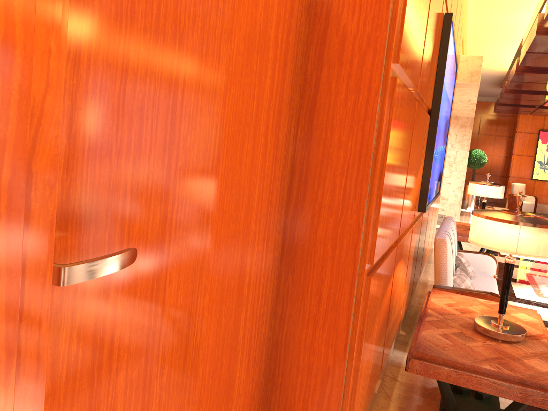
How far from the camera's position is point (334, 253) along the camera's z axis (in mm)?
1888

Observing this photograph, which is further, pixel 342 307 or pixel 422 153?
pixel 422 153

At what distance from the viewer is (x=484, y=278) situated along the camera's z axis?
4.76 metres

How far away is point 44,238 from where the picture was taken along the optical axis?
39 centimetres

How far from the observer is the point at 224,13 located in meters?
1.29

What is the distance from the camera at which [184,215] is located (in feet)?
4.08

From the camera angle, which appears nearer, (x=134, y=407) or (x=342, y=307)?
(x=134, y=407)

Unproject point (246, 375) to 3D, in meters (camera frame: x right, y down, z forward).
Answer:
(-0.10, 0.72, 1.81)

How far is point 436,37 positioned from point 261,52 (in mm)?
2010

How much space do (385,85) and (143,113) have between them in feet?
3.53

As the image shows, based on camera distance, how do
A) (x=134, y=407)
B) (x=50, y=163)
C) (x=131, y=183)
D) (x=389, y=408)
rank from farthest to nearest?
(x=389, y=408), (x=134, y=407), (x=131, y=183), (x=50, y=163)

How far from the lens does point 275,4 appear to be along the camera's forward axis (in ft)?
5.24

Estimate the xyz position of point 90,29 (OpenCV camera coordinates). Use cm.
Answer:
(-33, -29, 86)

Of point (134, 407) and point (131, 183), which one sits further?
point (134, 407)

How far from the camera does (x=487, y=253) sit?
5.05m

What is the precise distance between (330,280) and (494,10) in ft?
26.4

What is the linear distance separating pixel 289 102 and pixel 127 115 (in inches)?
37.2

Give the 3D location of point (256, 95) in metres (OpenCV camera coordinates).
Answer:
(-0.06, -0.30, 1.55)

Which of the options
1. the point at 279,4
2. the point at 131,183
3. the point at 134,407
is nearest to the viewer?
the point at 131,183

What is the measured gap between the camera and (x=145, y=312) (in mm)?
1142

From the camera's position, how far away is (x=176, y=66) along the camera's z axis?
1.12m

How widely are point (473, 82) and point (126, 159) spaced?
288 inches

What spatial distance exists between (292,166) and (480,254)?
3.84 meters
